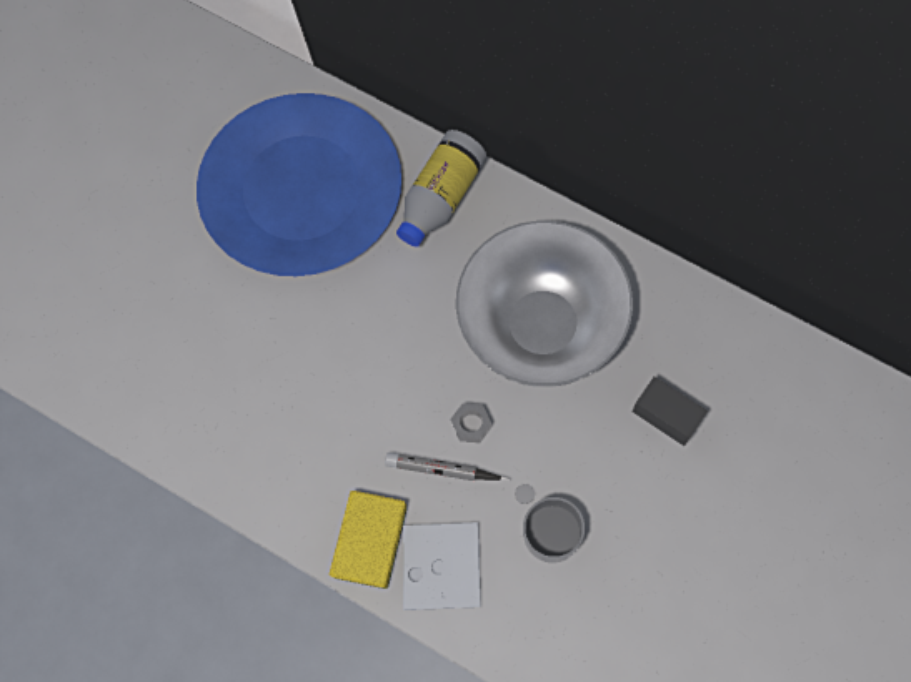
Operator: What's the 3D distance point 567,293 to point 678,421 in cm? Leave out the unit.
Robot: 19.9
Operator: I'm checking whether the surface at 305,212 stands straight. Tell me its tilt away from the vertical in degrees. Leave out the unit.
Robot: 90
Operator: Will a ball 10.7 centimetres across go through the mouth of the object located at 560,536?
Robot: Nope.
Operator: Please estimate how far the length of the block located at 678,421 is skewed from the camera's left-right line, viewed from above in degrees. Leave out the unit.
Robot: 36
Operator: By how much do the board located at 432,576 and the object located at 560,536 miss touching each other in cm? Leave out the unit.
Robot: 4.7
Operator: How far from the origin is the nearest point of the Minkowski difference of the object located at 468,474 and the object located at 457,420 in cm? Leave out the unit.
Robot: 2.6
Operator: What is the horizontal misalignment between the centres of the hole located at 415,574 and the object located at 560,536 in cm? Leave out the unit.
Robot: 15.0
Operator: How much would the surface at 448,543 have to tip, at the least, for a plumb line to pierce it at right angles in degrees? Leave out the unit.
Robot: 0
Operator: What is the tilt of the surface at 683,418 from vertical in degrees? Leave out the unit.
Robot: 90
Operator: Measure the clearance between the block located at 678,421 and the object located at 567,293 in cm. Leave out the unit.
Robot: 5.1
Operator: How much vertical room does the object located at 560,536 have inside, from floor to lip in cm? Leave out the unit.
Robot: 3.8
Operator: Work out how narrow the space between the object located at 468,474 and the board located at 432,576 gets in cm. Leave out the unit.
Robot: 4.5
